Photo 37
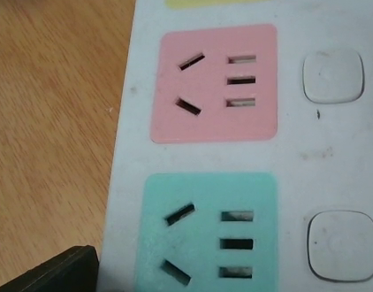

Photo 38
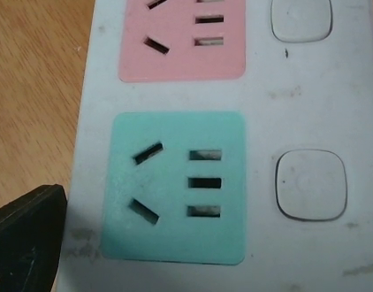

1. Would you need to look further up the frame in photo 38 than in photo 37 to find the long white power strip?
Yes.
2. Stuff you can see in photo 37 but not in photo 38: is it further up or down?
Up.
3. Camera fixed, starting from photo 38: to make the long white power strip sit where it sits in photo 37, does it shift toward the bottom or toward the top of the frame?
Toward the bottom.
